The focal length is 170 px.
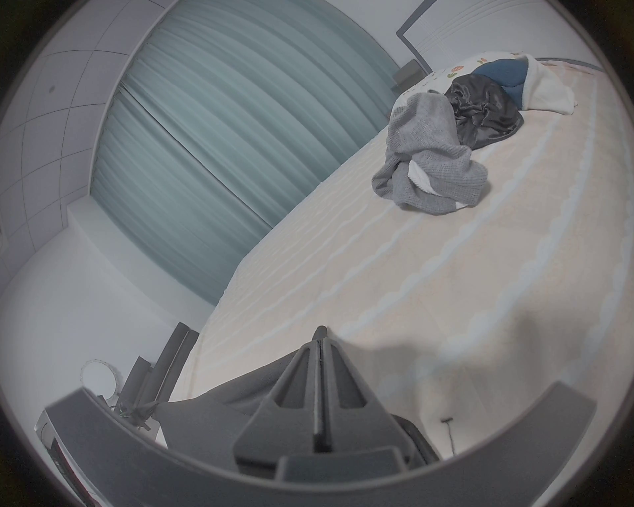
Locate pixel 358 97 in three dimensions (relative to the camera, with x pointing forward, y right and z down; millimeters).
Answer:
(983, 312, -1157)

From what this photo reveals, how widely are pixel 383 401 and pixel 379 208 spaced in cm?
29.2

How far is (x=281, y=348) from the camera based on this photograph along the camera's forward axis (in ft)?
0.800

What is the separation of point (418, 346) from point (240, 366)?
0.335 meters

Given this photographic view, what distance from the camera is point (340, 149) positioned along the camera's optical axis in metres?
1.170

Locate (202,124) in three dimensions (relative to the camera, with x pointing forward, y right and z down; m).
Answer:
(1.013, -0.922, -1.040)

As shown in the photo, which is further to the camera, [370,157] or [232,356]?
[370,157]

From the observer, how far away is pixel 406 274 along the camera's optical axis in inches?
6.80

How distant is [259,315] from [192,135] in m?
1.596

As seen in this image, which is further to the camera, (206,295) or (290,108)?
(206,295)

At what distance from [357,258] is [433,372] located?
0.182 m

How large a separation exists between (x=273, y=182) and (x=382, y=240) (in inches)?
50.51

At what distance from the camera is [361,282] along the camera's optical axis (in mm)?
219

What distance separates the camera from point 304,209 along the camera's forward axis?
86.6 centimetres

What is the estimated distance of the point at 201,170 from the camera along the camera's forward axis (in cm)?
124.9

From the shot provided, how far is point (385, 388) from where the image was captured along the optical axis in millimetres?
112

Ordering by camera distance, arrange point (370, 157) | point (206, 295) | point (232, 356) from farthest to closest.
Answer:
point (206, 295) → point (370, 157) → point (232, 356)

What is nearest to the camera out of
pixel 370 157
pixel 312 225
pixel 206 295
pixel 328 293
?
pixel 328 293

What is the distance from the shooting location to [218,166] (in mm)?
1228

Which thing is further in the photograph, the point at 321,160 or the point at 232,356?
the point at 321,160

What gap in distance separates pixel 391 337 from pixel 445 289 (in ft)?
0.213

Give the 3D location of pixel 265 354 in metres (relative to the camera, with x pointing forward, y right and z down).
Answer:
(0.262, -0.088, 0.173)

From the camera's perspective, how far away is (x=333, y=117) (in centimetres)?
105.7
